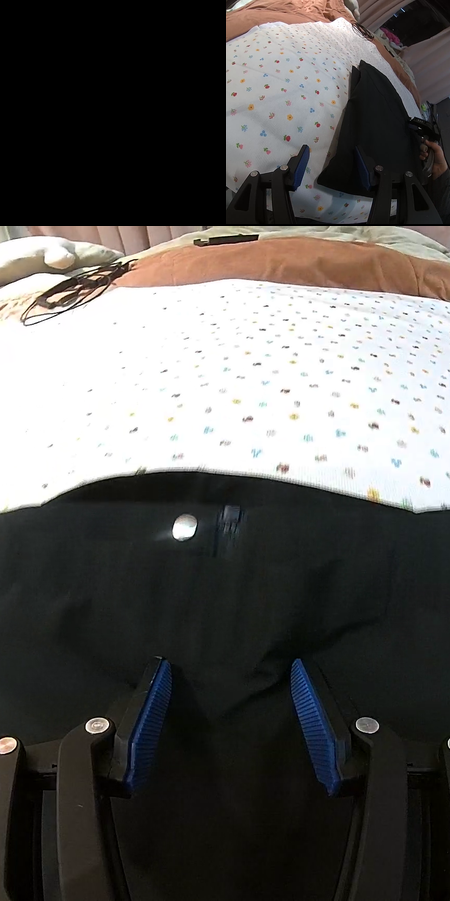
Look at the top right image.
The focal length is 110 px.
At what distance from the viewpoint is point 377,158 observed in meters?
0.156

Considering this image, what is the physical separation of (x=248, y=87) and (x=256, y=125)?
0.167 ft

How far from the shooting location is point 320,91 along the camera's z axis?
0.162 metres

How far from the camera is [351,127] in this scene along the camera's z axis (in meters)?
0.154

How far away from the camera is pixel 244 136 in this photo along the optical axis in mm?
70

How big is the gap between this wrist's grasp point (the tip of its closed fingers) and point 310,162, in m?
0.033

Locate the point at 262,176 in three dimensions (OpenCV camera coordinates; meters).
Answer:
(-0.059, 0.051, 0.056)

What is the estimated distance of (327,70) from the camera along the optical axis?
195 millimetres

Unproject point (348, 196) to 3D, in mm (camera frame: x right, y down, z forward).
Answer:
(17, 115, 111)

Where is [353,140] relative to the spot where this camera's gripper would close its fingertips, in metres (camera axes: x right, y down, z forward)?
(0.032, -0.004, 0.016)

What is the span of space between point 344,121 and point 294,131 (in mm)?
73

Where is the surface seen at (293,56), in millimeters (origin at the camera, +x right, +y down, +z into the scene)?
(-77, -100, 158)

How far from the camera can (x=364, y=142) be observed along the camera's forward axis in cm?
15.5

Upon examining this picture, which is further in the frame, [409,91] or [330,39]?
[409,91]

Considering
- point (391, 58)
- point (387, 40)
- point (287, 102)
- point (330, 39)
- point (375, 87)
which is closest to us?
point (287, 102)

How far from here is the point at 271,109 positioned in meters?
0.101

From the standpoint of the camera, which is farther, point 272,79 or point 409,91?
point 409,91

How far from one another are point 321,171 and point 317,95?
0.349 feet

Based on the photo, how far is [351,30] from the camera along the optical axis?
1.777 ft

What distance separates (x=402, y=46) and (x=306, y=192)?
2.032 m

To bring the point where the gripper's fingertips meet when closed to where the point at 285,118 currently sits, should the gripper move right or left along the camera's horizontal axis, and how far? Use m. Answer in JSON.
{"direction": "left", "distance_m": 0.049}

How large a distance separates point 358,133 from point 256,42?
0.252m

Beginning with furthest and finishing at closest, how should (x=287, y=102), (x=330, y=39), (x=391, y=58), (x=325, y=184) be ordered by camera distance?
(x=391, y=58)
(x=330, y=39)
(x=287, y=102)
(x=325, y=184)

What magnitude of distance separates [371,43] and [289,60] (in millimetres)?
685

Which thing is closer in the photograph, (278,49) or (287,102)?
(287,102)

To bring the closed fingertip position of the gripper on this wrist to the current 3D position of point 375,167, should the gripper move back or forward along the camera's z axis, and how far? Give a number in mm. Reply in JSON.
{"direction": "back", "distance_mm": 52}

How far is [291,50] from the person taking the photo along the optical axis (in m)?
0.164
